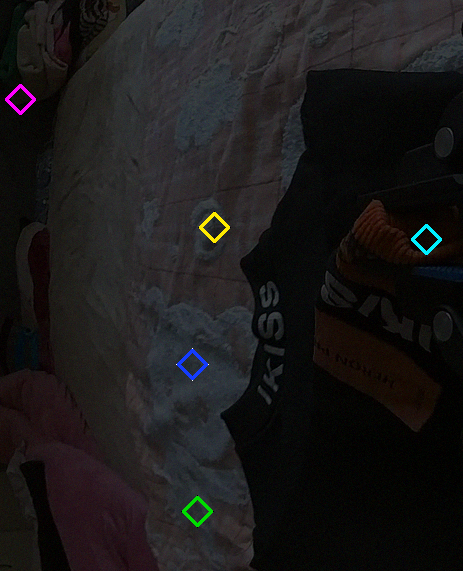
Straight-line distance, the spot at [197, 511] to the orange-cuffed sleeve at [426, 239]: 46.1 cm.
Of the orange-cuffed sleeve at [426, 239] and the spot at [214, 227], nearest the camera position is the orange-cuffed sleeve at [426, 239].
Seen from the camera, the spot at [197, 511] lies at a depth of 42.6 cm.
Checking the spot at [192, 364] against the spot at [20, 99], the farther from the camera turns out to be the spot at [20, 99].
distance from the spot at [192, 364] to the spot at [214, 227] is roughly 14.8 cm
